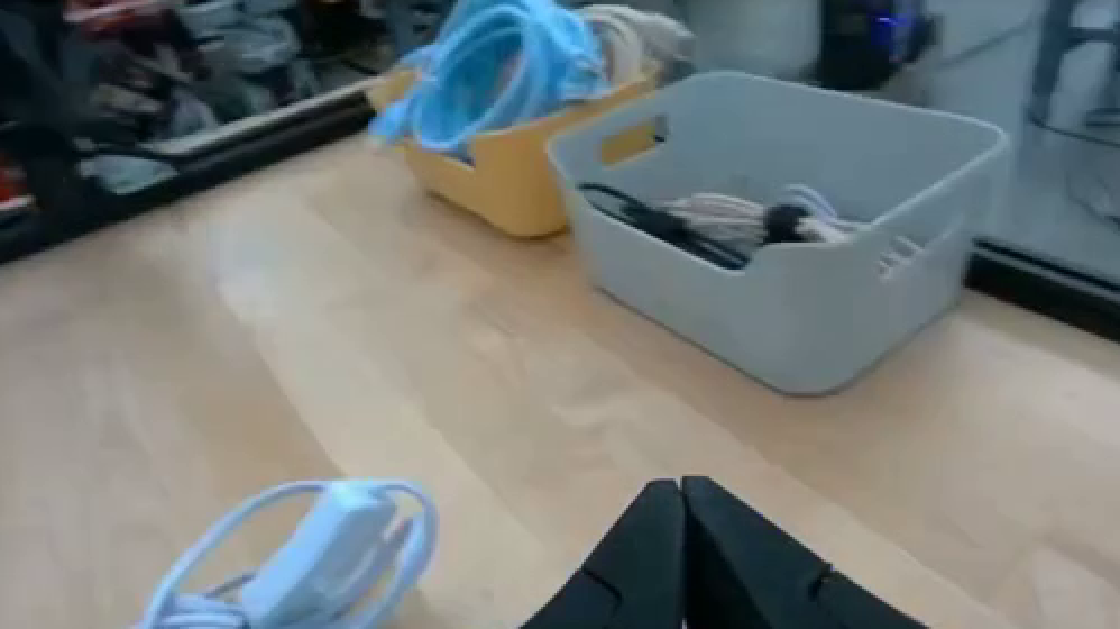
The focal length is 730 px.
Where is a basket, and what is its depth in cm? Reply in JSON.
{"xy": [797, 317], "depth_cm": 29.1}
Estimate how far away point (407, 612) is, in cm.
26.8
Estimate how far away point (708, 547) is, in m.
0.083
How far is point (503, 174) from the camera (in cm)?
44.9
